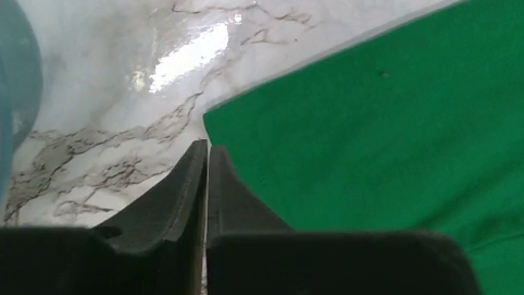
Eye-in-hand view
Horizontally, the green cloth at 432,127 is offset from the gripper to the right.
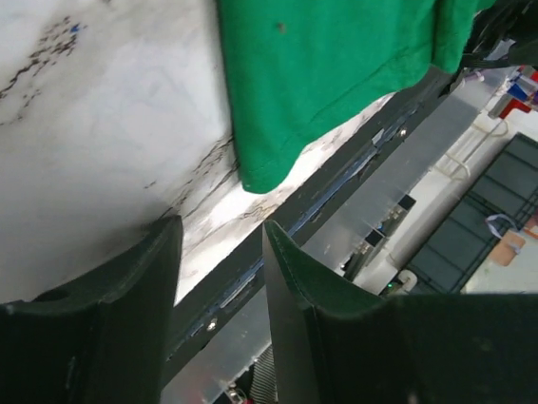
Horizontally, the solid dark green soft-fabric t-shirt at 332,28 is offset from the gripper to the right.
